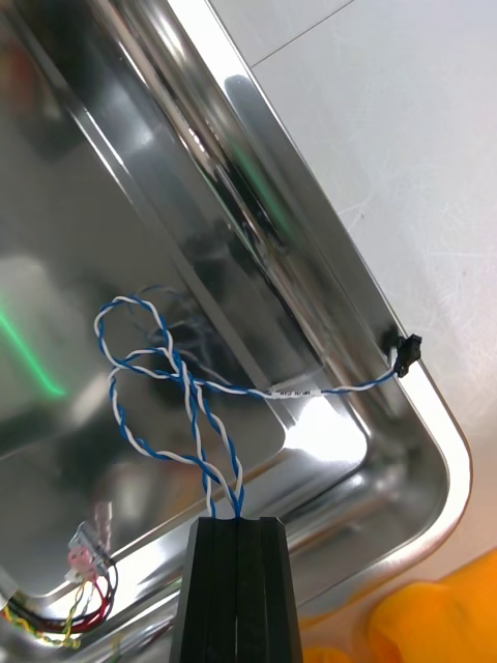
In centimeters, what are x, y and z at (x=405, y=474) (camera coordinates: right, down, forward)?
(7.0, 6.1, 17.1)

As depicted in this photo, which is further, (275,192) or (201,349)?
(201,349)

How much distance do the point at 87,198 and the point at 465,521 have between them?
22.2cm

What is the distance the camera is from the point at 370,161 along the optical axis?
162 millimetres

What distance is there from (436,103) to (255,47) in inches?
2.90

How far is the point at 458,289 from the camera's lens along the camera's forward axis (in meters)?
0.17

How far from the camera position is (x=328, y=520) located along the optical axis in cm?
18.2

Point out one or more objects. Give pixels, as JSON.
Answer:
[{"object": "blue-white cable", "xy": [180, 365]}]

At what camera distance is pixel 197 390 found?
0.572 ft

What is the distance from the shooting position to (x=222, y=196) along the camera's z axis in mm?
159

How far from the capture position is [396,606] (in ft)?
0.62

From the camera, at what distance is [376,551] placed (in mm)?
162

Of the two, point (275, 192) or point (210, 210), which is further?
point (210, 210)

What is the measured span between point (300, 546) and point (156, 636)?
3.05 inches

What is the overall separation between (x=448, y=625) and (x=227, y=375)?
0.14 metres

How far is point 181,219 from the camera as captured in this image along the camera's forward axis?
0.529 feet

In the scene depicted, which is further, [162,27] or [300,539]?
[300,539]

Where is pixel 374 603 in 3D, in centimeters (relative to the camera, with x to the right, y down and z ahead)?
(6.6, 13.3, 19.7)
